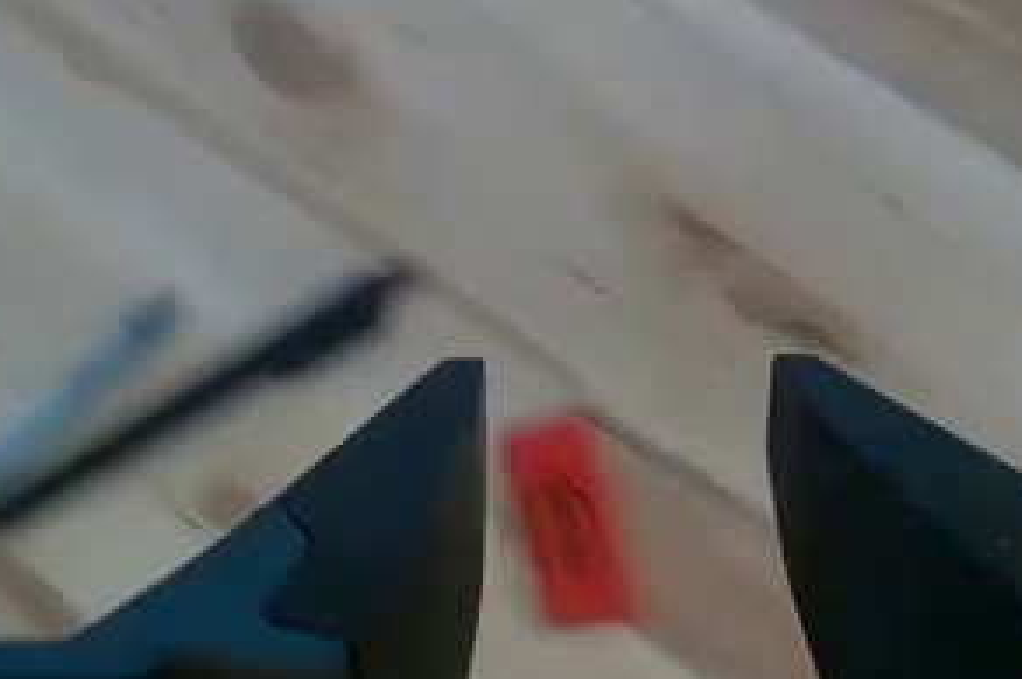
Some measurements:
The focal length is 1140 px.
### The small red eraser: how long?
5 centimetres.

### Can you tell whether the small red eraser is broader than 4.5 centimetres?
No.

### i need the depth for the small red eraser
26 centimetres.

